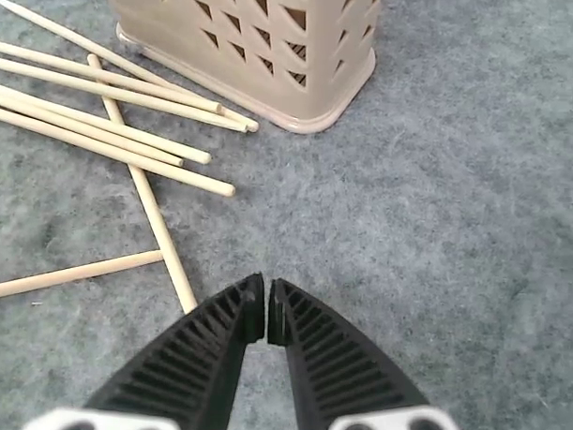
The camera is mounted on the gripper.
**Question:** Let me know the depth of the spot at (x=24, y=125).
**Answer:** approx. 8.3 inches

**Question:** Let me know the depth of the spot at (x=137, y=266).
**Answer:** approx. 7.1 inches

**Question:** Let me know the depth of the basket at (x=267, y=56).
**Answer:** approx. 7.1 inches

